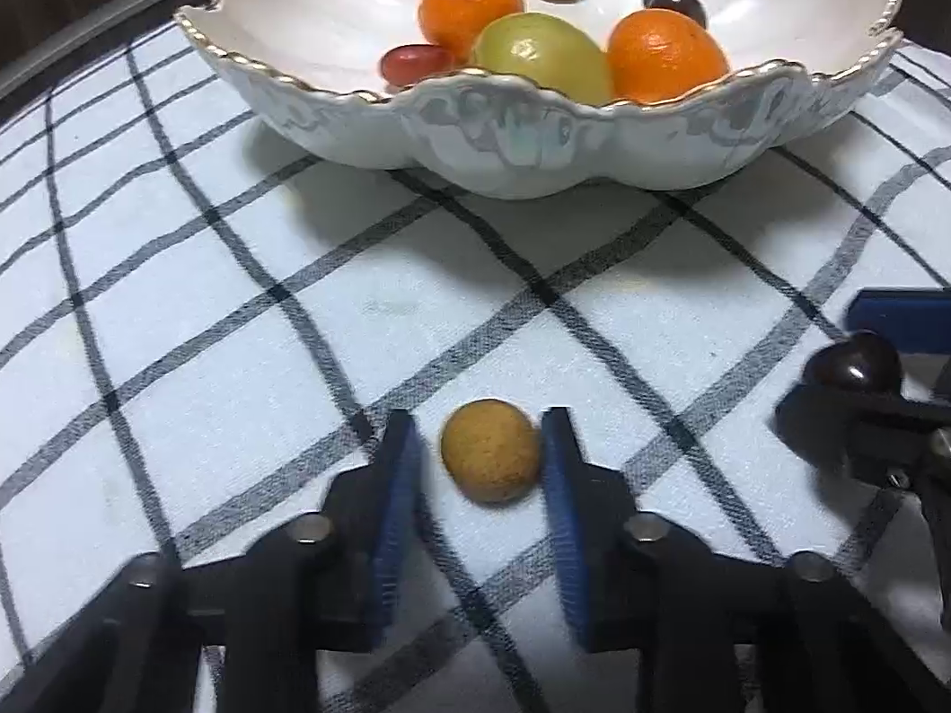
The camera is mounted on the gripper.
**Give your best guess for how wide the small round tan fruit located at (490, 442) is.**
2.0 cm

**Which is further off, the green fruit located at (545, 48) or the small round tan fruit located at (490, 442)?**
the green fruit

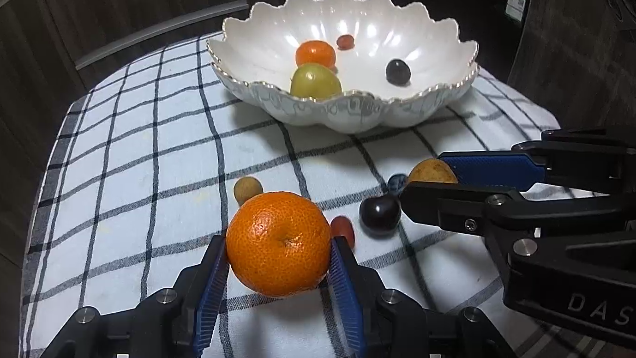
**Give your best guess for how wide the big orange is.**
4.2 cm

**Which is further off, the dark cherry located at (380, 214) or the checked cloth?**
the checked cloth

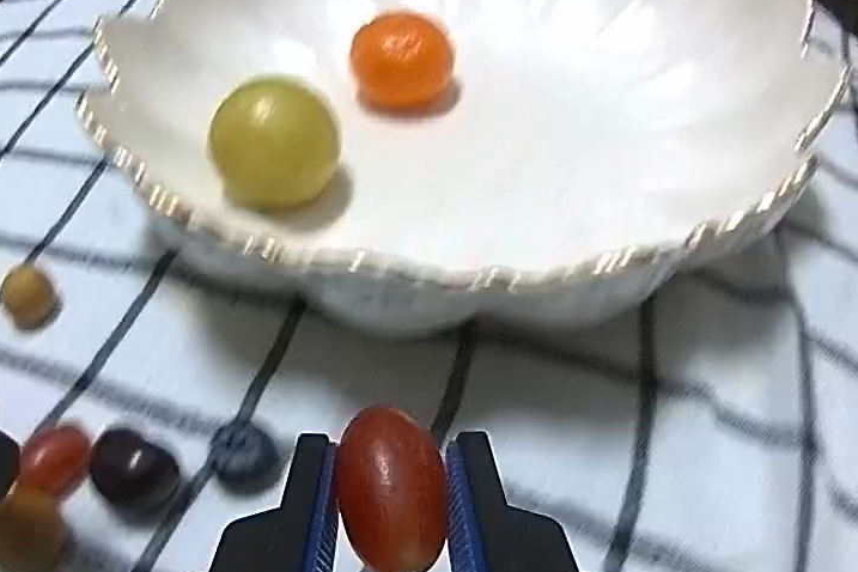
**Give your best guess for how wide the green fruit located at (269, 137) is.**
4.4 cm

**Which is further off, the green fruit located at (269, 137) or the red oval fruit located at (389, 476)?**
the green fruit

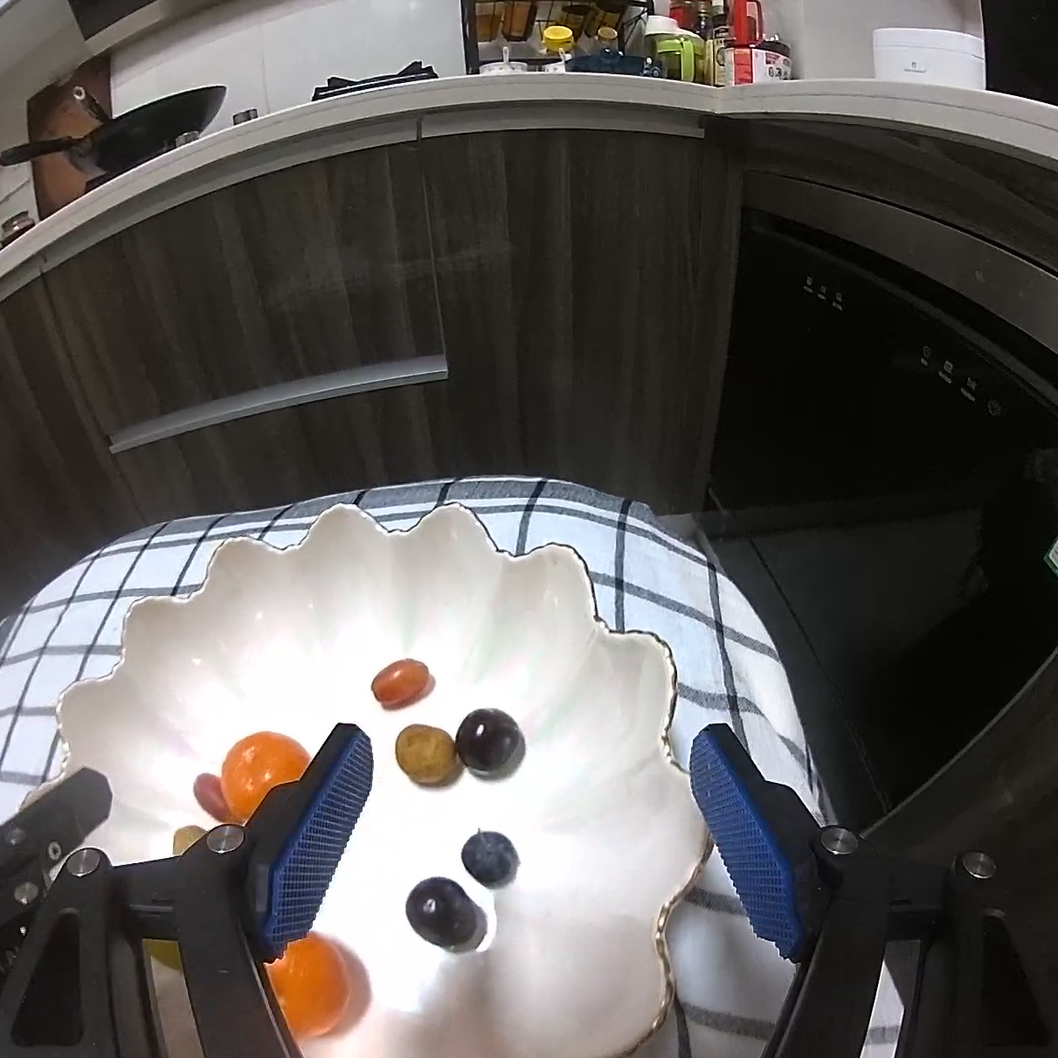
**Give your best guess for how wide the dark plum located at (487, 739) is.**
2.8 cm

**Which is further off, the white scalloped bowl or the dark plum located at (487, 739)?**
the white scalloped bowl

